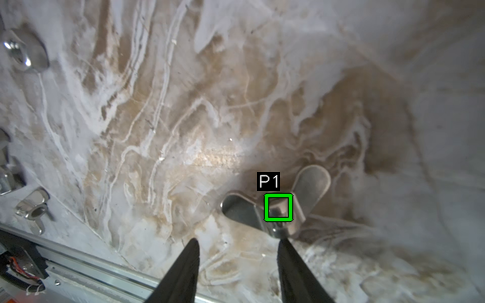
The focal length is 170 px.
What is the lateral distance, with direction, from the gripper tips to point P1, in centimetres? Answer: right 1.8 cm
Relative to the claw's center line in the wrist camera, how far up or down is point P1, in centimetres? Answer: up 2.9 cm
